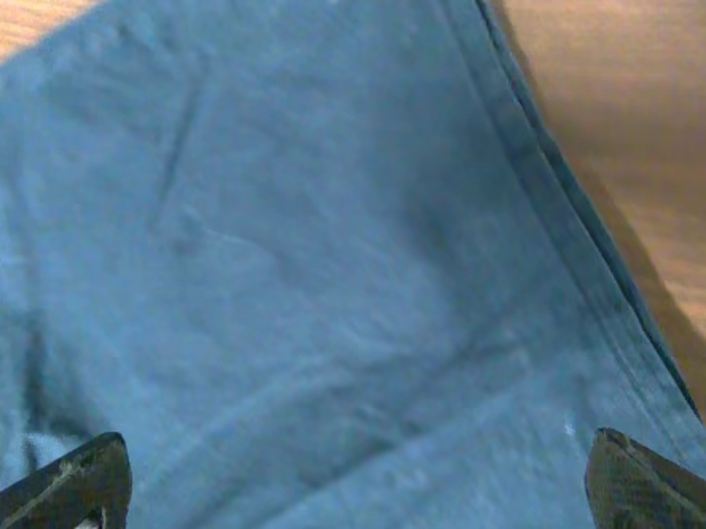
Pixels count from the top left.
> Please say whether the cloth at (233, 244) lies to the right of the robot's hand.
Nope
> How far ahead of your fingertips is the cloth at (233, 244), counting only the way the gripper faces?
13.9 cm
